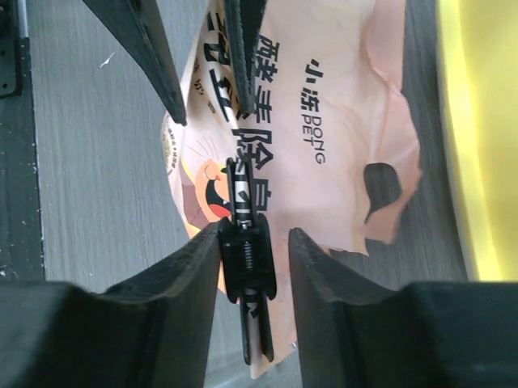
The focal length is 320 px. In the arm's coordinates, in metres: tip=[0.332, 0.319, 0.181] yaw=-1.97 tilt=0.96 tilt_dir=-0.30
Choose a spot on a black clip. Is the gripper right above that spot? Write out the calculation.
Black clip: pixel (245, 246)
Going straight down, the gripper lands at: (254, 231)
Gap right in the picture ≈ -0.003 m
Gap up in the picture ≈ -0.007 m
Picture right, in the arm's axes = (cos(yaw), sin(yaw)) = (cos(-1.97), sin(-1.97)) = (-0.389, -0.921)
Picture up, in the arm's axes = (-sin(yaw), cos(yaw)) = (0.921, -0.389)
Move = gap right × picture right + gap up × picture up = -0.003 × (-0.389, -0.921) + (-0.007) × (0.921, -0.389) = (-0.005, 0.005) m
Target = tip + move = (0.332, 0.319) + (-0.005, 0.005) = (0.327, 0.324) m
Distance to move = √((-0.005)² + 0.005²) = 0.007 m
Lined up (within 0.02 m)? 0.007 < 0.02, so yes
